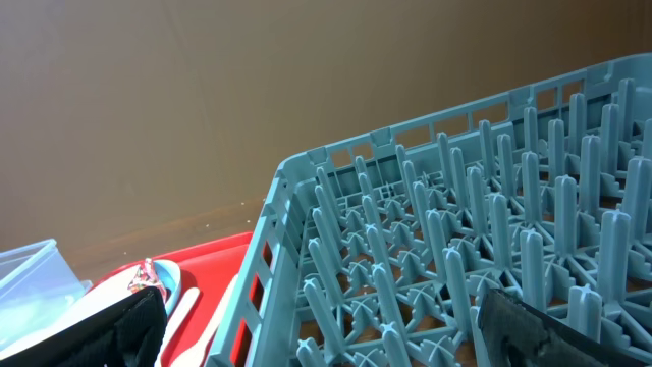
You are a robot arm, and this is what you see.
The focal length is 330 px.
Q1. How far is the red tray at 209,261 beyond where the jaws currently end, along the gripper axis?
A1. 32.6 centimetres

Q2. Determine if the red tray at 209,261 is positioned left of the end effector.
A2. Yes

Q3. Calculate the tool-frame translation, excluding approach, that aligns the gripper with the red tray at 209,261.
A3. 17.2 centimetres left, 24.0 centimetres down

